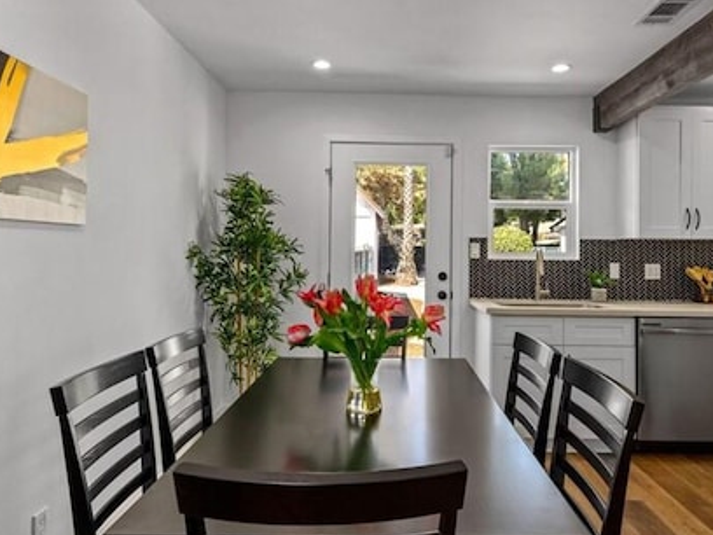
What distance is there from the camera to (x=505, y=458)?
4.78 ft

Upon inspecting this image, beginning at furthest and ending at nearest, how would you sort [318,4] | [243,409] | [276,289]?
[276,289] → [318,4] → [243,409]

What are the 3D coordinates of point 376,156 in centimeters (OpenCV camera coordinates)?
(15, -82, 476)

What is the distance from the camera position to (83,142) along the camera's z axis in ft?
8.08

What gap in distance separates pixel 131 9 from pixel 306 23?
2.69 feet

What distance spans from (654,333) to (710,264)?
1.04 metres

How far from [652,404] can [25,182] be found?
3623mm

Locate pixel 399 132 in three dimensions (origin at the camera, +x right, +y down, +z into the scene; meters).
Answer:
(0.32, -1.00, 4.74)

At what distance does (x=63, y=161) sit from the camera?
7.57ft

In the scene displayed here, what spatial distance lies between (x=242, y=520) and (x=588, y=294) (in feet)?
13.9

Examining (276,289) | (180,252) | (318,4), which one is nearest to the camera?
(318,4)

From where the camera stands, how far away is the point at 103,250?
2743 mm

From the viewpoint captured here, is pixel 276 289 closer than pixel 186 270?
No

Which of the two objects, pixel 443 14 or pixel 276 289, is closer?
pixel 443 14

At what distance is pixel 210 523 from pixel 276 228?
12.2 feet

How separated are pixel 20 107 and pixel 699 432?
399cm

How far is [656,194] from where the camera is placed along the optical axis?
429 cm

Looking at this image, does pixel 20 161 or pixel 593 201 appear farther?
pixel 593 201

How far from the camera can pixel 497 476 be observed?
135 centimetres

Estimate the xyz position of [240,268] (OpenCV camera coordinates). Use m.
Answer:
(-0.75, 0.00, 4.26)

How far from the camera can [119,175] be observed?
9.47 ft

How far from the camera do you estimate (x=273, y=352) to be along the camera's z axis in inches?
167

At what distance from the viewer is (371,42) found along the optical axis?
11.6ft
